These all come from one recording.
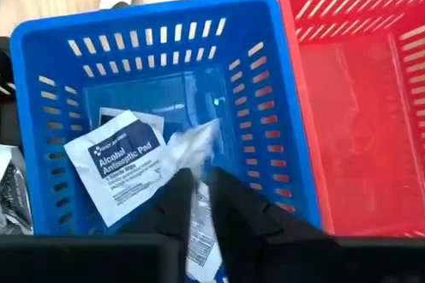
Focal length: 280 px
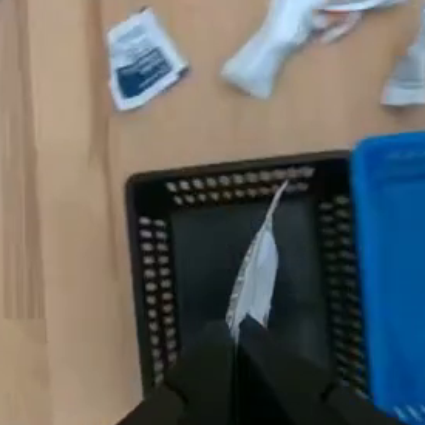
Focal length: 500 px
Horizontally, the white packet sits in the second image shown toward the left.
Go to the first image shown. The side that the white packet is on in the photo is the left.
